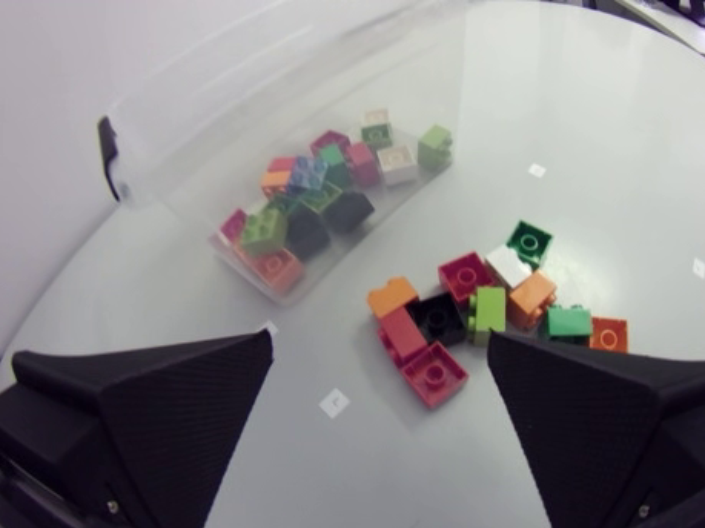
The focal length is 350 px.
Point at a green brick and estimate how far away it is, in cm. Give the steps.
Location: (487, 301)
Edges: (486, 287), (486, 344)
Span in pixels = 344 - 287 = 57 px
True span ≈ 3.8 cm
Distance from the camera = focal length * true span / span in pixels = 350 * 3.8 / 57 = 23.3 cm
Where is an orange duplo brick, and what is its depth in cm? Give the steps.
Location: (387, 298)
Edges: (369, 306), (412, 285)
Span in pixels = sqrt((412 - 369)^2 + (306 - 285)^2) = 48 px
True span ≈ 3.2 cm
Distance from the camera = focal length * true span / span in pixels = 350 * 3.2 / 48 = 23.3 cm
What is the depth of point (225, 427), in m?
0.072
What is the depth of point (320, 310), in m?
0.274
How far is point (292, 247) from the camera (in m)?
0.240
